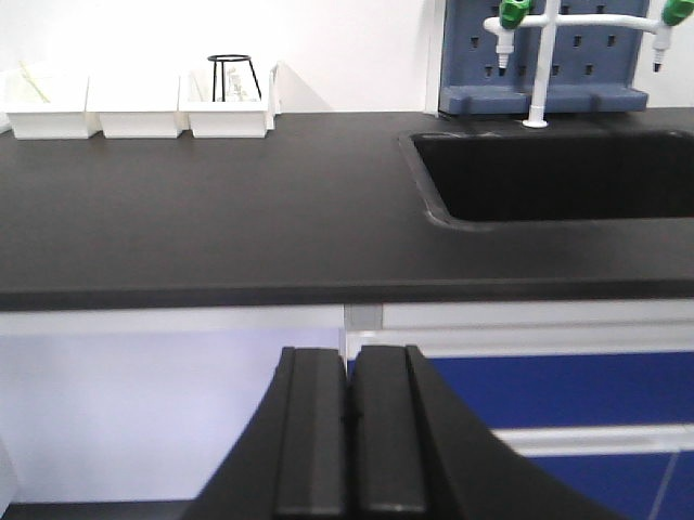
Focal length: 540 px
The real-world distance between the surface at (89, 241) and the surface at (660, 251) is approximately 0.599 m.
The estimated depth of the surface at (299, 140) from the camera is 0.955 m.
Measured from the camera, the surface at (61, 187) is 0.733 m away.
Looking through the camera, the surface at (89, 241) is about 0.583 m away.
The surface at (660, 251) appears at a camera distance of 0.552 m.
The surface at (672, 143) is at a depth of 0.970 m.
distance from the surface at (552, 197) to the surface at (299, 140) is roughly 0.488 m
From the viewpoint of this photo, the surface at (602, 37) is 1.083 m away.
